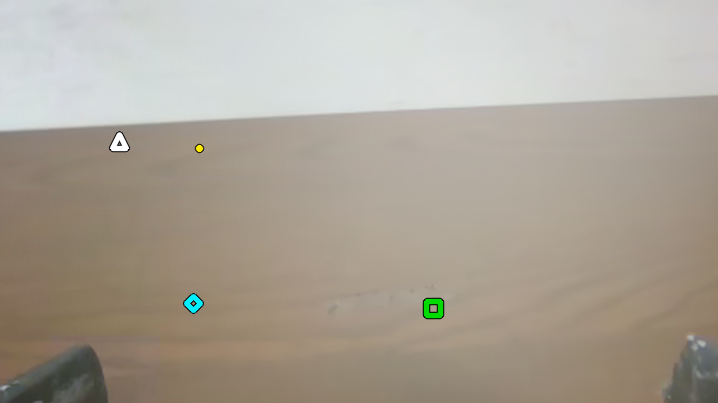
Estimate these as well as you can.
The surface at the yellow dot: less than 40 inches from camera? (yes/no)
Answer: yes
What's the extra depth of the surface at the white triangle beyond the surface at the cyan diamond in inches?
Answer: 7.8
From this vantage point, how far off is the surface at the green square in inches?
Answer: 13.7
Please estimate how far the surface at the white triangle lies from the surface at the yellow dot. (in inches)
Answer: 3.4
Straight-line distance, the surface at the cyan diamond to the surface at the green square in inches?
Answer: 5.9
